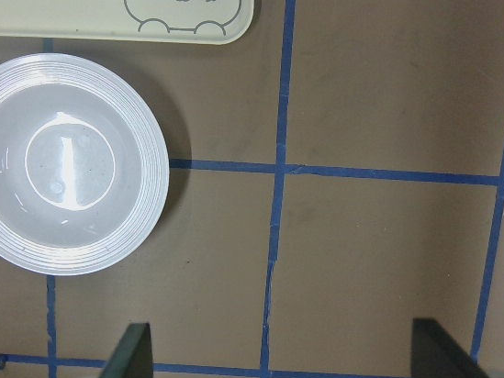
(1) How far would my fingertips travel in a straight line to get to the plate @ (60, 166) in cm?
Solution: 36.3 cm
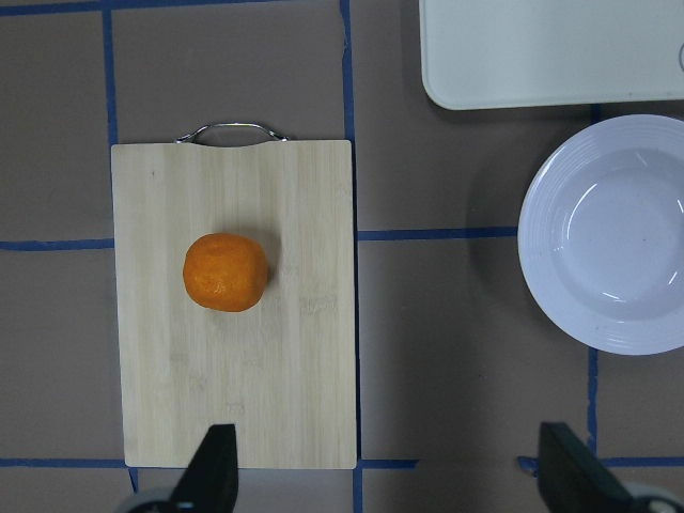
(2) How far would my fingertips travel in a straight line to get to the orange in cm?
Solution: 29.5 cm
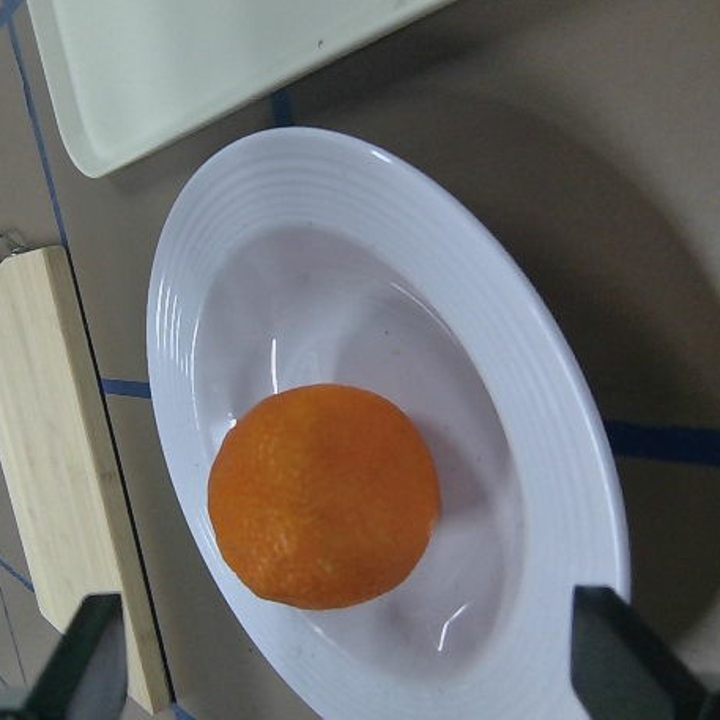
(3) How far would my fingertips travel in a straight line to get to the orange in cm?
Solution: 5.2 cm
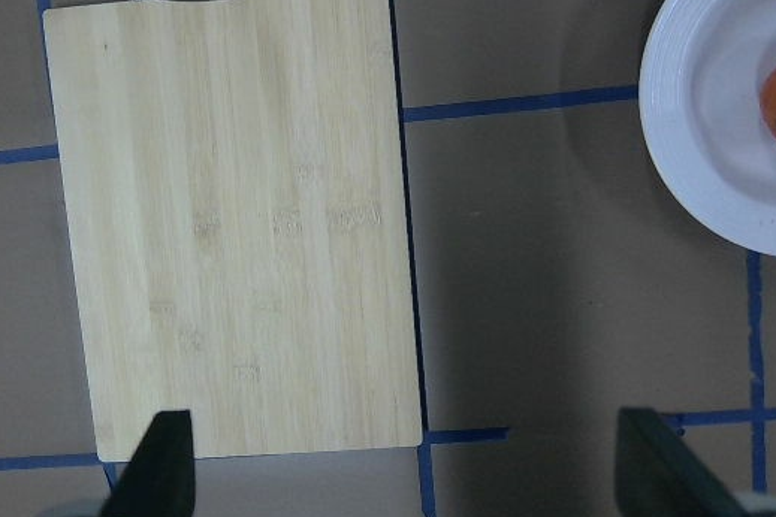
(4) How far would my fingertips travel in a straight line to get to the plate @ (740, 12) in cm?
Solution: 41.7 cm
